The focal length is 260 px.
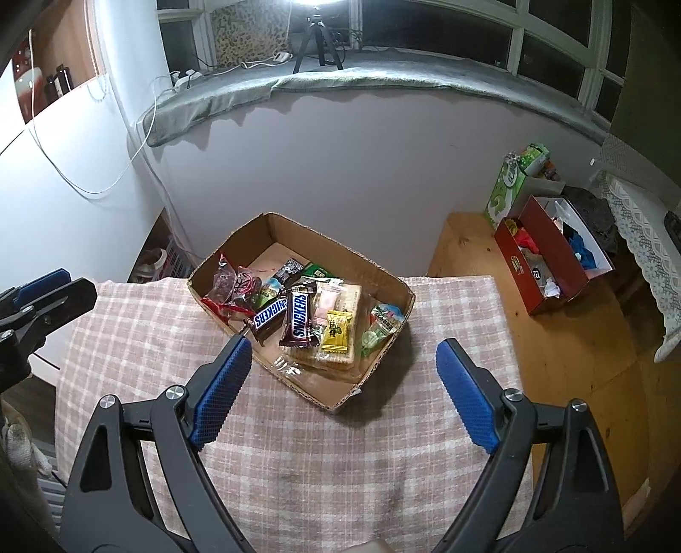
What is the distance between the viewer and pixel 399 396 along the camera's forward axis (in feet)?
0.916

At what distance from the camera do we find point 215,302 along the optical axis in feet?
1.035

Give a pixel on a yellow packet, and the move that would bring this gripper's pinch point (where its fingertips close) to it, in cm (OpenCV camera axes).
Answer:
[336,334], offset (-0.6, 3.5, 15.0)

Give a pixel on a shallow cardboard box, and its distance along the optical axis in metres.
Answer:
(324, 243), 0.355 metres

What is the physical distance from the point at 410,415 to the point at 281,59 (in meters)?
1.076

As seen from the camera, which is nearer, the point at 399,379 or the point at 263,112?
the point at 399,379

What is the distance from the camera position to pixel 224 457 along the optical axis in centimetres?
23.1

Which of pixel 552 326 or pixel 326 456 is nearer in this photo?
pixel 326 456

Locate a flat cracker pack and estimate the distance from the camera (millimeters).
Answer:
(351, 300), 314 millimeters

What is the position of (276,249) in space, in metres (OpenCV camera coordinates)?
(-0.105, -0.033, 0.415)

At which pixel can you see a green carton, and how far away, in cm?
(507, 187), 66.4 cm

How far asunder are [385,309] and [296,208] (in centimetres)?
56.5

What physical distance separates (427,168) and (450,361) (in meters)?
0.703

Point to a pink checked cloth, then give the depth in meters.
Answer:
(324, 451), 0.242 meters

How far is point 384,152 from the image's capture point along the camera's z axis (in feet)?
2.128

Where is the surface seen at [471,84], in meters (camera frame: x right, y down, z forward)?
(0.341, -0.485, 0.500)

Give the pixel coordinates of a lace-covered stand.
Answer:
(643,238)

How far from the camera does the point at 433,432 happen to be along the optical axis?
24.7cm

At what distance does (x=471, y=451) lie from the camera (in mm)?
224

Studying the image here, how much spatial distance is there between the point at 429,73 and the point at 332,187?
44.6 centimetres

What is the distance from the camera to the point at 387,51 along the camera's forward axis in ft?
2.829

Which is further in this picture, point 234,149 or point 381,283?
point 234,149

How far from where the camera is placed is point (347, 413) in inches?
10.64
